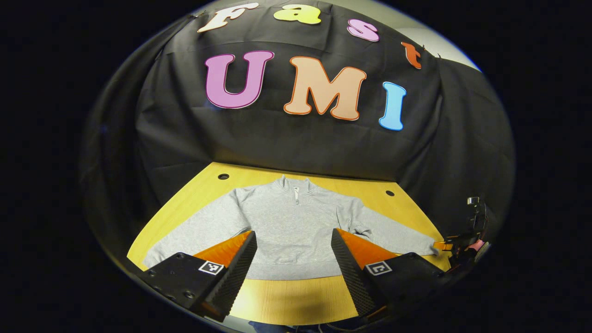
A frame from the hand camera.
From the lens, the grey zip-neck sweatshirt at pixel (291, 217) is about 18.0 in away.
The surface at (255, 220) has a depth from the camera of 16.5 in.
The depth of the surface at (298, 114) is 22.0 in.
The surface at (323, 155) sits 25.7 in from the camera.
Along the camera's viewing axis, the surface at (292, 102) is 20.9 in out.
